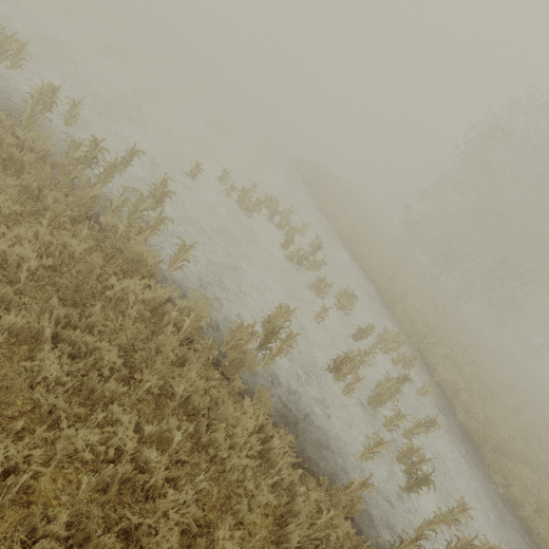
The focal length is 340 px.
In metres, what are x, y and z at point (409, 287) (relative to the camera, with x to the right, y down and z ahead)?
(7.46, 0.74, 18.10)

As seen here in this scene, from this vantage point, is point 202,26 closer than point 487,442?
No

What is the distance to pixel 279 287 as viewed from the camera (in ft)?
31.3

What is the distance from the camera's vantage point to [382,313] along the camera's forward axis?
45.8 feet

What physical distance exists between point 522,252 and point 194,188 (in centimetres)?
2365

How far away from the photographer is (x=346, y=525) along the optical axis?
421 cm

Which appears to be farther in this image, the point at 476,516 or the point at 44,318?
the point at 476,516

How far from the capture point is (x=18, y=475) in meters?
2.81

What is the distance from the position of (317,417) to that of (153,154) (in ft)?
27.9

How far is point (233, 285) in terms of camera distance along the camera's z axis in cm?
787

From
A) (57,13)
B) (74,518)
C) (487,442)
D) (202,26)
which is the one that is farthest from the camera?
(202,26)

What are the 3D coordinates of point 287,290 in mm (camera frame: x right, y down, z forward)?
(413, 485, 9775)

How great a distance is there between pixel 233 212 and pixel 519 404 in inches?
730

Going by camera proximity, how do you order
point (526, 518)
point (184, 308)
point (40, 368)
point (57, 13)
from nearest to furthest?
point (40, 368)
point (184, 308)
point (526, 518)
point (57, 13)

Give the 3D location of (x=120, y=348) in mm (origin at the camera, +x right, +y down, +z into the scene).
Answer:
(-1865, 919, 4262)

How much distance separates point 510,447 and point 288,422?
388 inches

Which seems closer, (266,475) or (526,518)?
(266,475)

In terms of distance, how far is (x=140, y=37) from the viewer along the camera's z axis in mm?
20970

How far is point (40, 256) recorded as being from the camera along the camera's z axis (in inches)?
179
